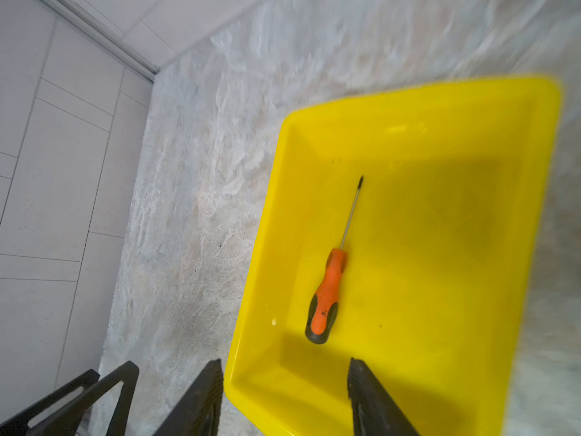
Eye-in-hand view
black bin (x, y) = can't see any black bin
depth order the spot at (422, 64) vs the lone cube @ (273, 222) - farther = not in this picture
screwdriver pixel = (329, 287)
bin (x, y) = (421, 264)
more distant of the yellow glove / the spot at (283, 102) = not visible
